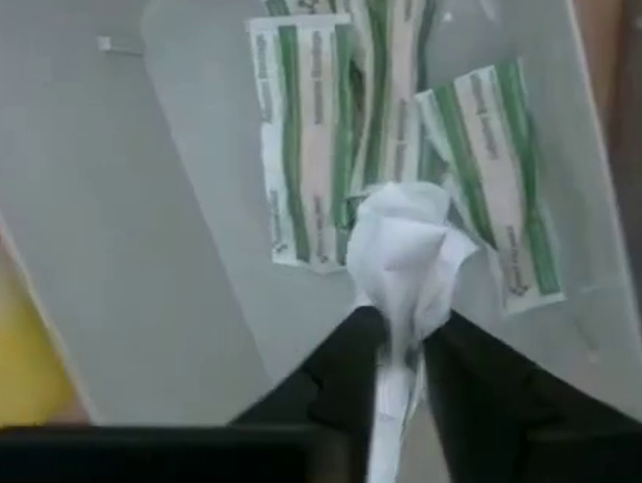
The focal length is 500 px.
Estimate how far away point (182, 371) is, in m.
0.17
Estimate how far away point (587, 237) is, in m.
0.15
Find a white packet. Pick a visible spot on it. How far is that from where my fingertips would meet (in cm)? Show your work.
Where the fingertips would meet: at (398, 322), depth ≈ 10.9 cm
White packet: at (301, 43), depth ≈ 16.5 cm
Ahead = object depth - fingertip depth = 16.5 - 10.9 = 5.6 cm
Right of the fingertips ≈ -2.7 cm
Down from the fingertips ≈ -8.3 cm
Distance = sqrt(ahead^2 + right^2 + down^2) = sqrt(5.6^2 + (-2.7)^2 + (-8.3)^2) = 10.4 cm
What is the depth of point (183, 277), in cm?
18.2
